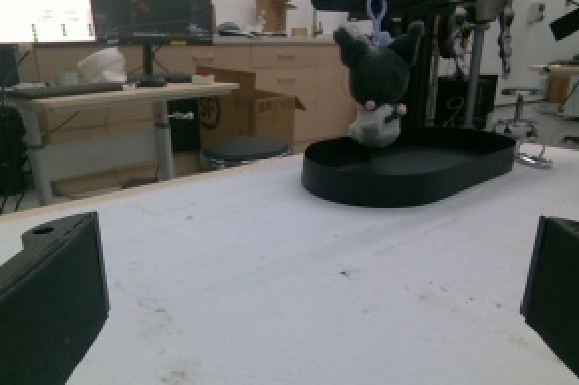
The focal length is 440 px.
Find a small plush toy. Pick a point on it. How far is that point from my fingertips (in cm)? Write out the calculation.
Where the fingertips would meet: pixel (307, 236), depth ≈ 11.4 cm
Small plush toy: pixel (378, 63), depth ≈ 47.6 cm
Ahead = object depth - fingertip depth = 47.6 - 11.4 = 36.2 cm
Right of the fingertips ≈ 10.8 cm
Down from the fingertips ≈ -16.5 cm
Straight-line distance = sqrt(ahead^2 + right^2 + down^2) = sqrt(36.2^2 + 10.8^2 + (-16.5)^2) = 41.2 cm
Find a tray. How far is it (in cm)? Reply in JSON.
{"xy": [337, 176], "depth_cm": 40.1}
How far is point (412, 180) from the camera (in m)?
0.389
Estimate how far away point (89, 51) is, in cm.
184.3
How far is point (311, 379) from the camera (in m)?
0.192
